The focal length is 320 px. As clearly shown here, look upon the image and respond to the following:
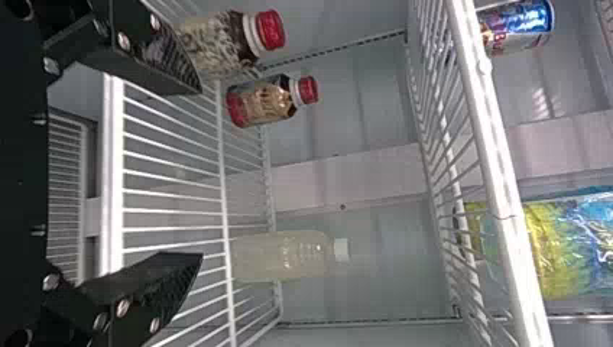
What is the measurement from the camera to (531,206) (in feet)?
0.698

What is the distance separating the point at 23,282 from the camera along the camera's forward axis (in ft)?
0.270

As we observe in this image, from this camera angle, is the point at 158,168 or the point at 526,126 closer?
the point at 526,126

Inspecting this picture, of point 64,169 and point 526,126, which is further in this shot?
point 64,169

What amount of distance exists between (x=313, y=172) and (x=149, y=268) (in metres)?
0.423

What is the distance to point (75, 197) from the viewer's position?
2.250 feet

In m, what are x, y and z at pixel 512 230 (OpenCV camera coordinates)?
(0.109, 0.032, 0.168)

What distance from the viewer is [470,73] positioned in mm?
187

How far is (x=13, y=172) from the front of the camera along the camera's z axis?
0.081 meters

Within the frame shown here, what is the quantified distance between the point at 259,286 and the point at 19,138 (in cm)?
51.4

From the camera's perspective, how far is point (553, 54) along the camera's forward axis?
503 mm

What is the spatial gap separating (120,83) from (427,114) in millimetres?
395

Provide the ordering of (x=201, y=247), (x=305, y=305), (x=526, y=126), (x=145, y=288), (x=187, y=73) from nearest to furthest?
1. (x=145, y=288)
2. (x=187, y=73)
3. (x=526, y=126)
4. (x=305, y=305)
5. (x=201, y=247)

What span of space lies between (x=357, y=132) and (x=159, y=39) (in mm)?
453

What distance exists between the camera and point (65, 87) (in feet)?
1.947

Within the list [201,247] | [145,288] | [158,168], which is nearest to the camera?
[145,288]

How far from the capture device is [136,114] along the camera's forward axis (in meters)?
0.707

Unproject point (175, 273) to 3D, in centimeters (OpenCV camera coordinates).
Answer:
(-6.4, 4.8, 14.8)

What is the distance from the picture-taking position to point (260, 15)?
0.305 metres

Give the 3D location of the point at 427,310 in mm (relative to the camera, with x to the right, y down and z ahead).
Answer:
(182, 218, 492)

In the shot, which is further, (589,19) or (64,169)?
(64,169)

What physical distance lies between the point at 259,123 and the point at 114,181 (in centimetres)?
23.7

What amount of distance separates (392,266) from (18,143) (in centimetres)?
51.7
